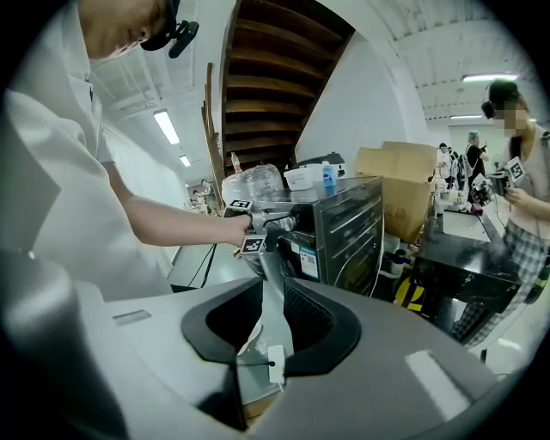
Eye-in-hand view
The depth of the spot at pixel (181,155) is 2.98 meters.
Seen from the camera, the spot at pixel (239,168) lies further off than the spot at pixel (322,223) by about 0.93 meters.
In this image, the depth of the spot at pixel (185,126) is roughly 2.07 meters.
The estimated distance from the spot at pixel (181,155) to the spot at pixel (185,126) is 1.19 meters.
The depth of the spot at pixel (303,116) is 1.64 meters.
Of the two, the spot at pixel (236,216) and the spot at pixel (320,144), the farther is the spot at pixel (320,144).
Going straight from the spot at pixel (322,223) to the spot at pixel (303,116) covers 2.00 meters.
